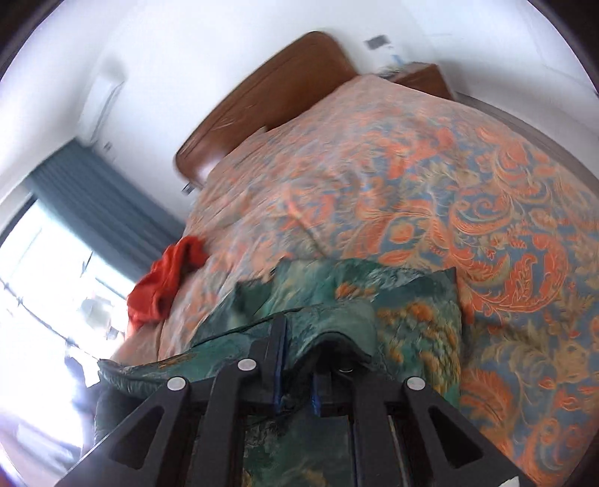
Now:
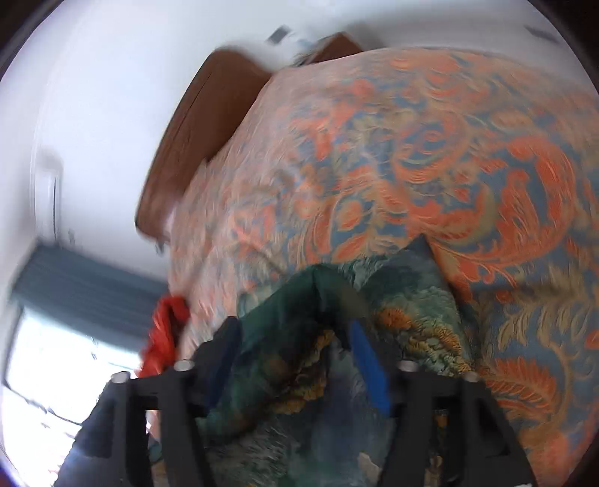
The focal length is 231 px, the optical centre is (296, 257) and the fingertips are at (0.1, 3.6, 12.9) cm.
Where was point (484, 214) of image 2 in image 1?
[500, 272]
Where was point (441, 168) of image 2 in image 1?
[484, 229]
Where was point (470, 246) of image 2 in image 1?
[483, 289]
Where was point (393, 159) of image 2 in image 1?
[452, 207]
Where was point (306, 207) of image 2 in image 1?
[365, 211]
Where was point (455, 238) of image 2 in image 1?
[474, 280]
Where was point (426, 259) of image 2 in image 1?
[452, 283]
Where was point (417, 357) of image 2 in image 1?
[429, 340]
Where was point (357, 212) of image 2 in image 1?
[409, 233]
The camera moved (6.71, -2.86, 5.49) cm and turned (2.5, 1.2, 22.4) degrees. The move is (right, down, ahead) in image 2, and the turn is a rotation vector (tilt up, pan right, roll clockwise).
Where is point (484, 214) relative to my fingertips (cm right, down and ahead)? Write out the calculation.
Same point in image 1: (500, 272)
Lens distortion: too large to triangulate
Depth ≈ 13.2 cm
Right of the camera ≈ 14.5 cm
Down from the camera ≈ -3.4 cm
From the fingertips = (right, down, depth) - fingertips = (14.5, -3.4, 13.2) - (0.1, 3.6, 12.9) = (14.4, -7.0, 0.3) cm
Between the fingers? no
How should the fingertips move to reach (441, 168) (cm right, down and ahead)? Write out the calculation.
Same point in image 1: (484, 229)
Lens distortion: too large to triangulate
Depth ≈ 17.3 cm
Right of the camera ≈ 13.6 cm
Down from the camera ≈ -8.4 cm
From the fingertips = (right, down, depth) - fingertips = (13.6, -8.4, 17.3) - (0.1, 3.6, 12.9) = (13.5, -12.0, 4.4) cm
Between the fingers? no
